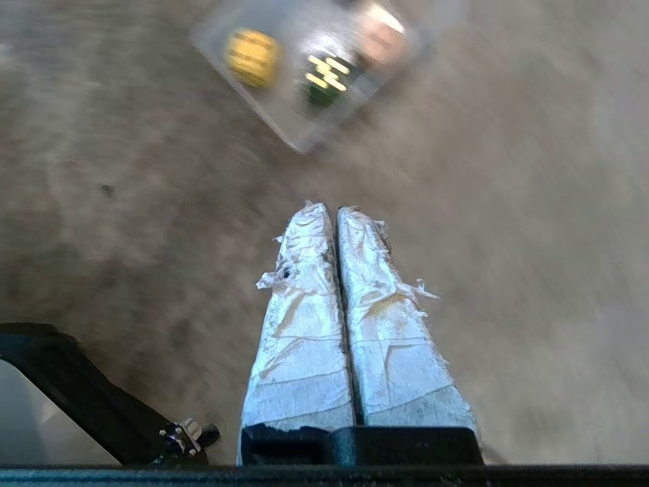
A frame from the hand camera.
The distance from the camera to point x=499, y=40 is 61.1cm.
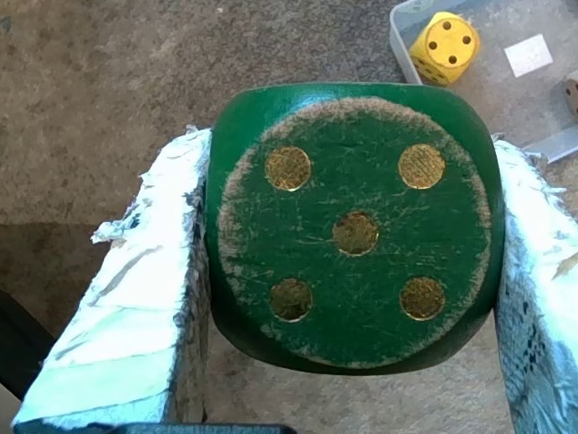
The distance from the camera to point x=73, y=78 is 56.8cm.
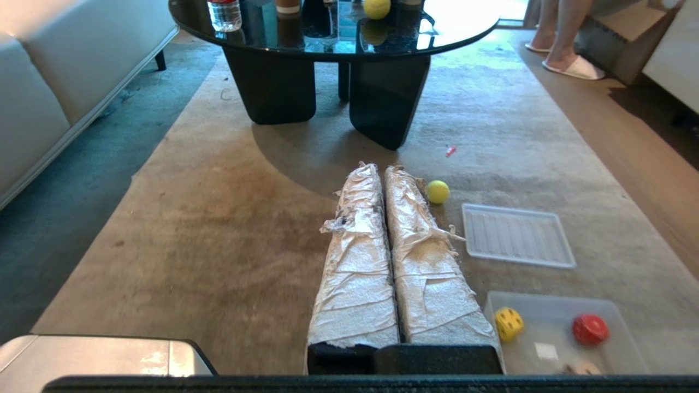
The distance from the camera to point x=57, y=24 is 92.0cm.
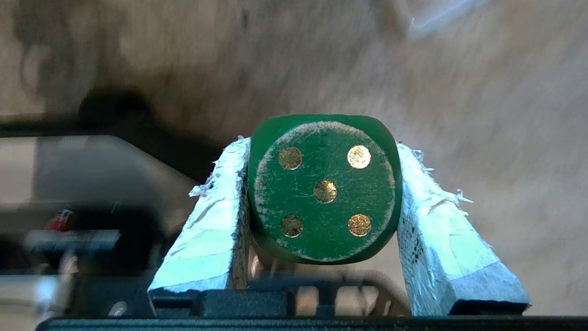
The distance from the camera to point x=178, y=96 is 55.6cm.
